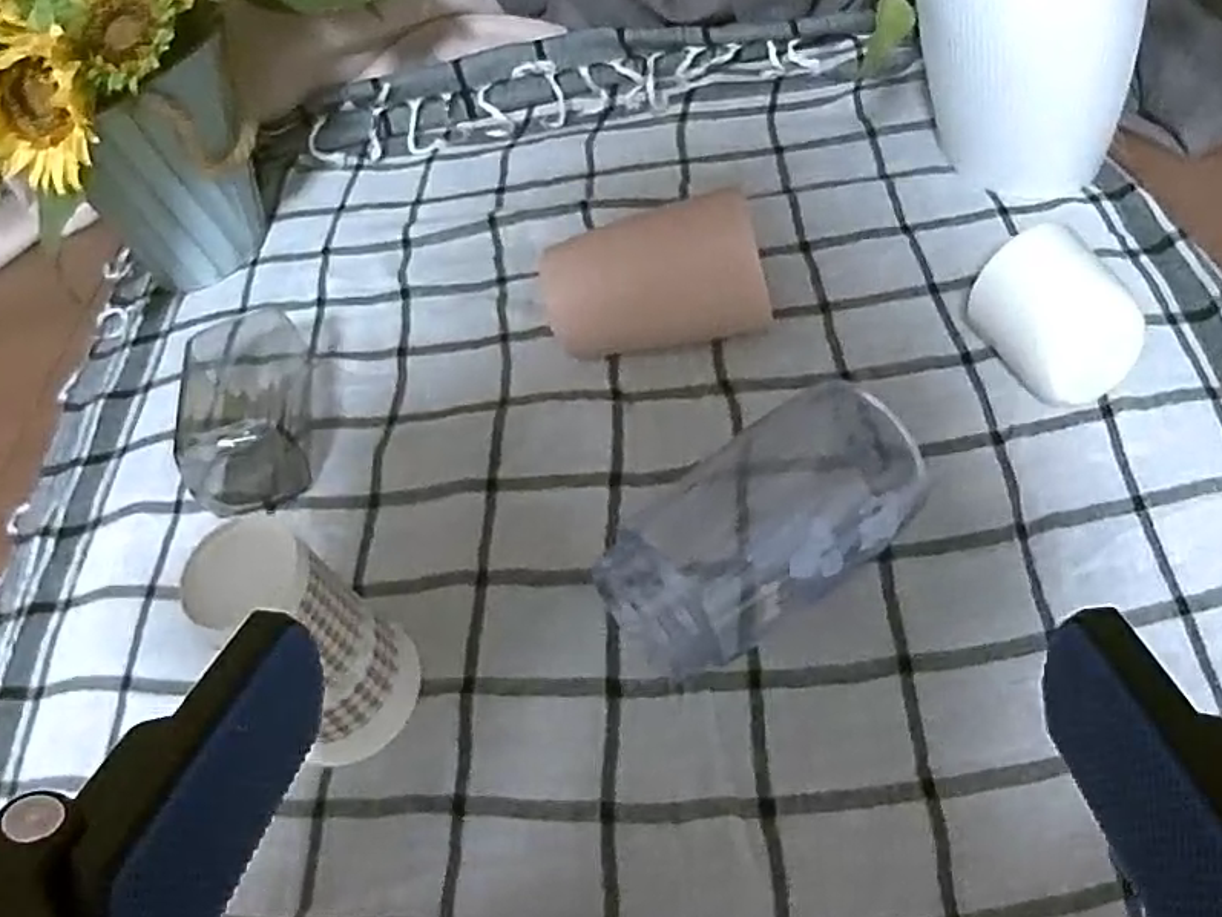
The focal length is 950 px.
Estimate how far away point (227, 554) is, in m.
0.307
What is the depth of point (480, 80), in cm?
65.4
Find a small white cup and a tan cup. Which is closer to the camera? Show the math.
Small white cup: pixel (1055, 310), depth ≈ 38.9 cm
Tan cup: pixel (656, 272), depth ≈ 44.3 cm
Compare the depths: 38.9 < 44.3
Answer: small white cup
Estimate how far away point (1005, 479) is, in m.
0.392
